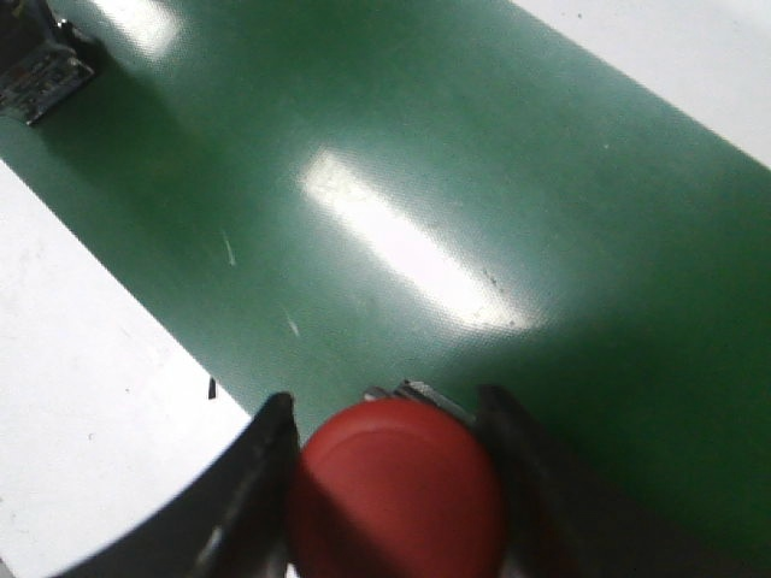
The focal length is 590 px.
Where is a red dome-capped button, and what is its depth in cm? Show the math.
Pixel: (398, 496)
Edges: (290, 488), (500, 488)
Apparent size = 500 - 290 = 210 px
Physical size ≈ 3.3 cm
Depth = focal length · physical size / apparent size = 590 · 3.3 / 210 = 9.3 cm
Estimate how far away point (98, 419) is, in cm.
27.6
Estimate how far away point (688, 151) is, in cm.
16.2
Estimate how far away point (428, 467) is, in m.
0.089
